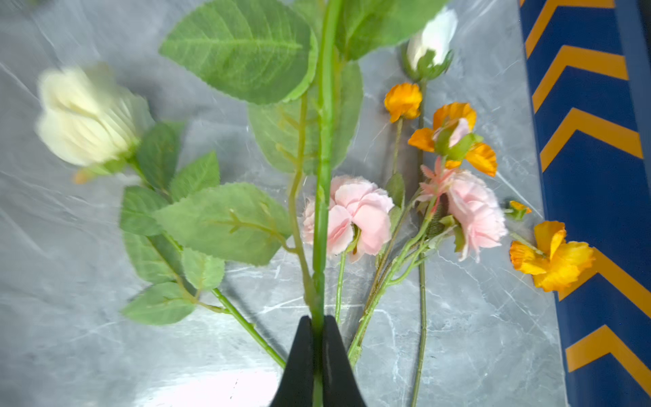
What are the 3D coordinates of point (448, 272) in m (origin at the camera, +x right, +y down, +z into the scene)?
(0.135, 0.073, 0.235)

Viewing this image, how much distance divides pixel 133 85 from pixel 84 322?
0.186 m

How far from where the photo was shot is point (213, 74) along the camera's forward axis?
3.04 inches

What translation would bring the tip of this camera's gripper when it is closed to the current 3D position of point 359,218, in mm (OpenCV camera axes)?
(34, -34, 85)

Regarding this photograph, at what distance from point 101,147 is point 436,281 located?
0.301 meters

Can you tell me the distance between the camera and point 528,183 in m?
0.267

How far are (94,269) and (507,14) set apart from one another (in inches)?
20.29

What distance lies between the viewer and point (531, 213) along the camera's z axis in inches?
10.35

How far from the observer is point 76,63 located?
19.7cm

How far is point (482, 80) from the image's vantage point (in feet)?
0.891

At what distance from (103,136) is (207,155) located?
66 mm

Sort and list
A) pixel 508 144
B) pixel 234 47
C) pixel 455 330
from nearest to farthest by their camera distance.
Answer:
pixel 234 47
pixel 455 330
pixel 508 144

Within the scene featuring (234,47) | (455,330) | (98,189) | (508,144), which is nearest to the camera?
(234,47)

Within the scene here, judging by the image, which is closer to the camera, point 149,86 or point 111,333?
point 111,333

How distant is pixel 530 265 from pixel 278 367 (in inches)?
10.70

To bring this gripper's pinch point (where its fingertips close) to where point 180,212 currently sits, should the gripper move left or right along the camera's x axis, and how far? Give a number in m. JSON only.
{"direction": "left", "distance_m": 0.050}

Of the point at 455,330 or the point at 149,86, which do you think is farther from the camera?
the point at 455,330

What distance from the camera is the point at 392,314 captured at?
0.220m

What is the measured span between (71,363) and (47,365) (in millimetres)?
15

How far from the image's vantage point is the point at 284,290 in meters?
0.205

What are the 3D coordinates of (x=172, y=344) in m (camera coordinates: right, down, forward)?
(-0.118, 0.112, 0.186)

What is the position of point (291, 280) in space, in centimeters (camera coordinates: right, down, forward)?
(-2.3, 7.1, 20.6)

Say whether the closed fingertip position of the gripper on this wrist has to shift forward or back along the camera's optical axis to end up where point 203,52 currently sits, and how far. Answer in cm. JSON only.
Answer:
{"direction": "back", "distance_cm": 1.9}

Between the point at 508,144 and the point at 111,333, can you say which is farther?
the point at 508,144

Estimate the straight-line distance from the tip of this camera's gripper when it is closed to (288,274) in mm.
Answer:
116

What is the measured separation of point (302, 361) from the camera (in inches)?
2.72

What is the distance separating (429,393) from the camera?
217 millimetres
